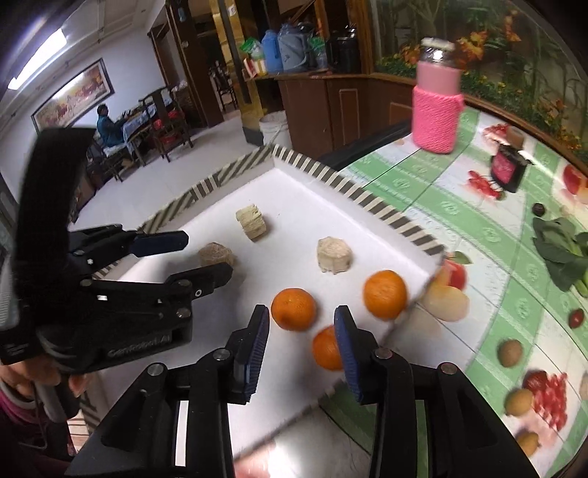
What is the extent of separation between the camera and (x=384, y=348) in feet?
0.257

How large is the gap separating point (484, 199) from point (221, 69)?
4.683 meters

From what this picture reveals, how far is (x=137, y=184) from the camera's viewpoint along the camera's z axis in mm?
2254

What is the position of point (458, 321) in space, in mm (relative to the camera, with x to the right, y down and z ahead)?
(124, 53, 141)

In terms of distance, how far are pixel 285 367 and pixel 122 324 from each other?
0.350 ft

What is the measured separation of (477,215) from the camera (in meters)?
0.199

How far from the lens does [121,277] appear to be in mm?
199

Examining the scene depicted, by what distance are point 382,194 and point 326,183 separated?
74mm

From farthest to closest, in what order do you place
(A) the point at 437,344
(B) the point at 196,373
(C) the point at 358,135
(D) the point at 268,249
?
(C) the point at 358,135 → (D) the point at 268,249 → (A) the point at 437,344 → (B) the point at 196,373

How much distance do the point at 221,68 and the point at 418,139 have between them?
454.2cm

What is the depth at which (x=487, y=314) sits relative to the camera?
5.35 inches

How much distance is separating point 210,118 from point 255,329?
3.815 metres

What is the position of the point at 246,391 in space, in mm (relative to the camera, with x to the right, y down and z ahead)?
(-19, 48, 66)

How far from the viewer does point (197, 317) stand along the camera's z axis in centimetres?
17.0

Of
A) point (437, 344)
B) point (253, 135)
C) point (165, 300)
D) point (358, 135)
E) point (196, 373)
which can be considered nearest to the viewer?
point (196, 373)

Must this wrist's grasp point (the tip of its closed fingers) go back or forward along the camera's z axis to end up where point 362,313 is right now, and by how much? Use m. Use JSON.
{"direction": "forward", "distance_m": 0.029}

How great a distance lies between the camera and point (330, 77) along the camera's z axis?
954 millimetres

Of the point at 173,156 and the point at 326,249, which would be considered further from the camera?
the point at 173,156

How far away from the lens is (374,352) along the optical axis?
0.078m

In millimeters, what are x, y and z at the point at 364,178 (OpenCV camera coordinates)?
(79, -92, 261)

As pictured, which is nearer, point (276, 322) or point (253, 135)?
point (276, 322)

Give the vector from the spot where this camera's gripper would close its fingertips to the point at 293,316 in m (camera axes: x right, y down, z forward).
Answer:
(-0.006, 0.004, 0.014)

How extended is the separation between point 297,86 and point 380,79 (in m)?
0.521

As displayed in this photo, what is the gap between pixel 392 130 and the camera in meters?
0.336

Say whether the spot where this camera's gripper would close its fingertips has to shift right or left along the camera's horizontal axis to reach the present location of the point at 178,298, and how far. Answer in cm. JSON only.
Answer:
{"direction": "left", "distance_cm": 6.8}

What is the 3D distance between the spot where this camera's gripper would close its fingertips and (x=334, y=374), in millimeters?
48
